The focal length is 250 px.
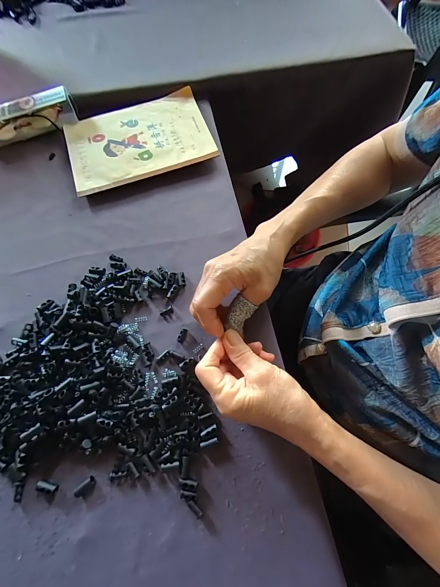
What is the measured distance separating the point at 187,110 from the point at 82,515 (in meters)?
0.531

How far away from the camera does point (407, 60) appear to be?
17.68 inches

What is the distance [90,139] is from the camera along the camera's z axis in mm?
385

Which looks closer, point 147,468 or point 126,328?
point 147,468

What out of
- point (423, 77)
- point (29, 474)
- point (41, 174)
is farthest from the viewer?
point (423, 77)

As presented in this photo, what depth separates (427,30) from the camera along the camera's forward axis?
2.949 ft

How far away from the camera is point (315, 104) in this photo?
50.6cm

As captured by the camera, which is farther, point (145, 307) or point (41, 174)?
point (41, 174)

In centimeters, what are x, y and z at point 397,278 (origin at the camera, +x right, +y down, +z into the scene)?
(16.1, -1.4, 23.0)

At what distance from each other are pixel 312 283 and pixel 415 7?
49.96 inches

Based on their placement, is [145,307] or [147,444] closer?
[147,444]

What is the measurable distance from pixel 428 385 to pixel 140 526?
11.48 inches

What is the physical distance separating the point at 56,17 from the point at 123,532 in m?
0.841

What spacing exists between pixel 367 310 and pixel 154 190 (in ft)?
1.043

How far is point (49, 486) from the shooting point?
0.243 m

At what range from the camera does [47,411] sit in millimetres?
249

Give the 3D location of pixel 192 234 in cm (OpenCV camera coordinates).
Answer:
(-3.7, -7.9, 34.1)

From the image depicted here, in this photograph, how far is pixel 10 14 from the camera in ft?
1.631

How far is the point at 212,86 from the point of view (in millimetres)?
426

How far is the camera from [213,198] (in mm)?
358

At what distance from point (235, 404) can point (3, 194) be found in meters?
0.445

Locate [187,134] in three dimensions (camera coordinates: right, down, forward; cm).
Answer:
(-5.0, -24.3, 38.6)

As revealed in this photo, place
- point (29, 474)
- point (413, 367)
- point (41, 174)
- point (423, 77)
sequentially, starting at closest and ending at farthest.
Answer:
point (413, 367) < point (29, 474) < point (41, 174) < point (423, 77)
